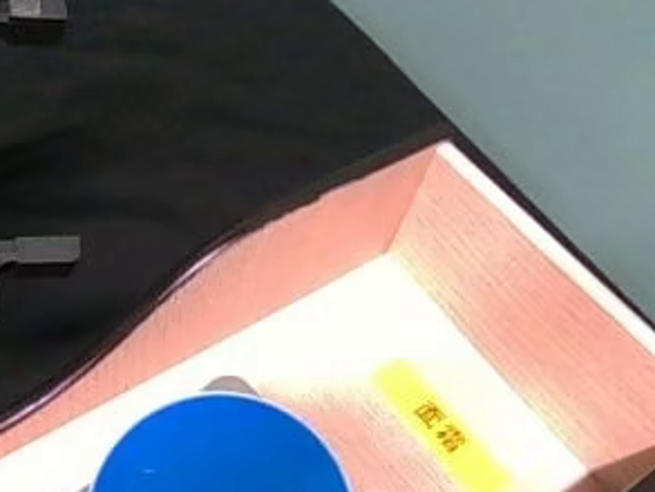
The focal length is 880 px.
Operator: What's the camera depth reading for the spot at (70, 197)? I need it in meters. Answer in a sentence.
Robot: It's 0.40 m away.
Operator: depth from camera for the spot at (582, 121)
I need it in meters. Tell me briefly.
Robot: Roughly 0.44 m.
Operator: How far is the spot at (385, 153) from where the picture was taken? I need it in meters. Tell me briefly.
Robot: 0.26 m, roughly.
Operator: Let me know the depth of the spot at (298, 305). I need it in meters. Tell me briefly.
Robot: Around 0.29 m.
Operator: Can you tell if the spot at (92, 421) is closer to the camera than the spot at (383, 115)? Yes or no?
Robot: Yes.
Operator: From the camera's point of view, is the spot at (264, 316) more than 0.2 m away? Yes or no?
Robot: Yes.
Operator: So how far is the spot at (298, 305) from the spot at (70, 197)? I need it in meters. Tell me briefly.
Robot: About 0.16 m apart.
